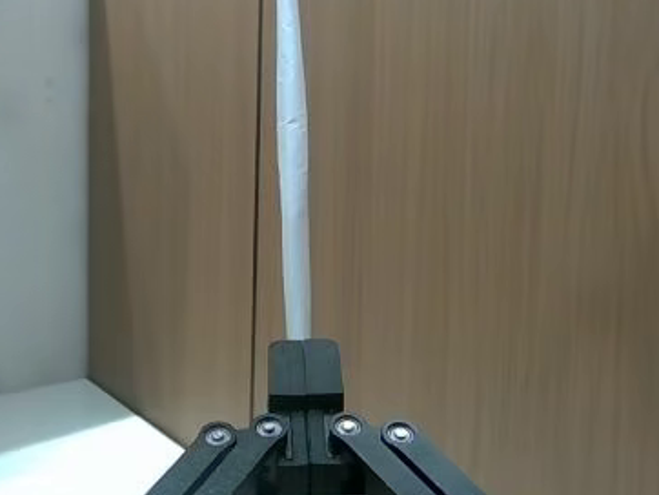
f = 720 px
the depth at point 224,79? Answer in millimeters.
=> It's roughly 644 millimeters from the lens.
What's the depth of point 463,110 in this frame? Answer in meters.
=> Maybe 0.46 meters.
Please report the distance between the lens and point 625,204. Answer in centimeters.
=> Looks like 39 centimeters.
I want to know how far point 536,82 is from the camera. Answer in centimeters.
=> Its depth is about 42 centimeters.
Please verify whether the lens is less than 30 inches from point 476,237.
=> Yep
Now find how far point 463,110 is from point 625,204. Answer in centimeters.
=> Around 12 centimeters, point to point.
